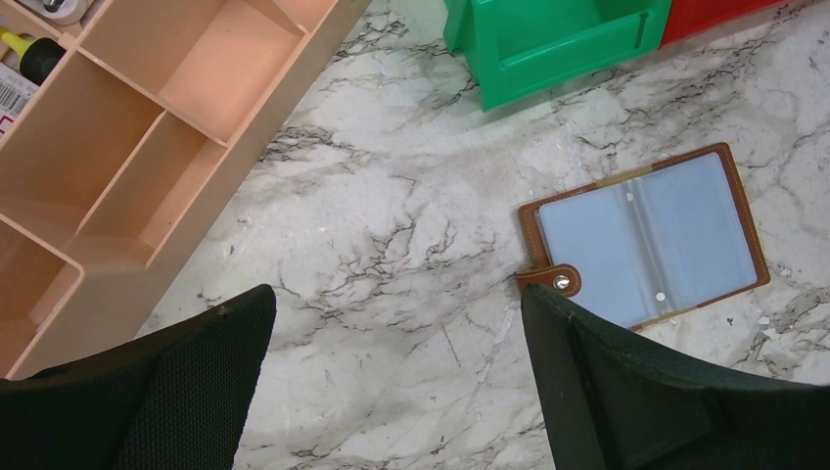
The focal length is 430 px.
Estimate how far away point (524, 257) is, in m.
0.29
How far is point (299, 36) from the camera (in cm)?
25.0
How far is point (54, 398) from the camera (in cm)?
5.8
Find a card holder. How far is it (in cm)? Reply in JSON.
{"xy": [644, 247], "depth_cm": 28.6}
